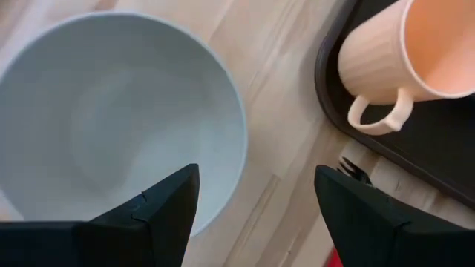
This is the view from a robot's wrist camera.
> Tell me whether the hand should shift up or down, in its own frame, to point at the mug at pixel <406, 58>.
up
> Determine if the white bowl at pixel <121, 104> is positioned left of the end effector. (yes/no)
yes
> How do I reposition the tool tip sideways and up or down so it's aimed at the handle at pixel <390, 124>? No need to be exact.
10 cm to the right and 0 cm up
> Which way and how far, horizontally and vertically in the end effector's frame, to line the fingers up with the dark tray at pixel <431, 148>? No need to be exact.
21 cm to the right and 5 cm down
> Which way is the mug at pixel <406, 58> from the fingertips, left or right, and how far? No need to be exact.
11 cm to the right
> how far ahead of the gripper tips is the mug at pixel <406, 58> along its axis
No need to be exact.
8 cm
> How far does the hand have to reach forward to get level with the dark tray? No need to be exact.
16 cm
